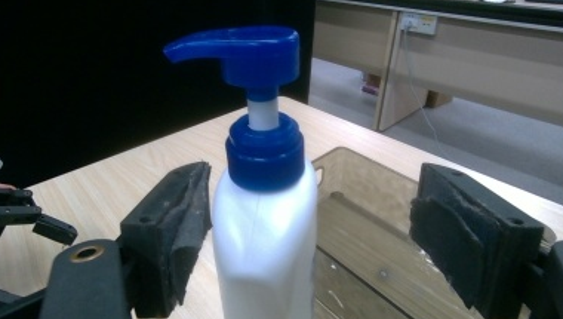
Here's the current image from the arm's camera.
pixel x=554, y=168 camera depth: 155.0 centimetres
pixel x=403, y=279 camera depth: 34.3 centimetres
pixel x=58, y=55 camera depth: 104.5 centimetres
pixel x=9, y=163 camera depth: 107.8 centimetres
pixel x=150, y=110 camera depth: 134.4 centimetres
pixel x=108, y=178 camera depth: 50.0 centimetres
